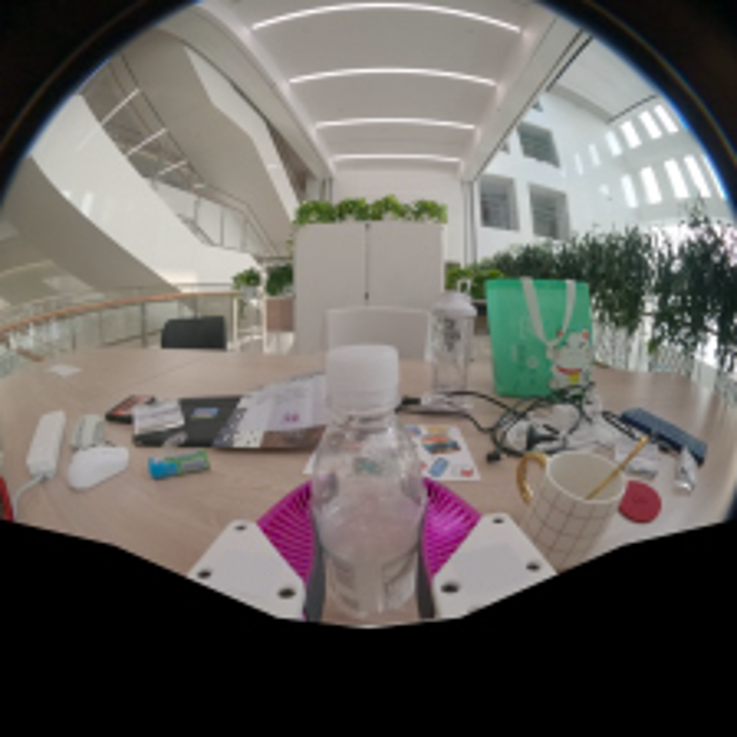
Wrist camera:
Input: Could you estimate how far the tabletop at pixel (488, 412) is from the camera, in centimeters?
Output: It's about 49.3 cm away.
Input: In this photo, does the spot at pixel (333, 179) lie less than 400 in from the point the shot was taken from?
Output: yes
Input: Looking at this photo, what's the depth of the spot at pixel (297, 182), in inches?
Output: Depth: 237.3 in.
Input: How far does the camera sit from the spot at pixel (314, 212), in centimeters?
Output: 257.6 cm, roughly.
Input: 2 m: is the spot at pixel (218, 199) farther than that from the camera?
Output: yes
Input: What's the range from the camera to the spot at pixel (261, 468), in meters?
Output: Estimated at 0.318 m.
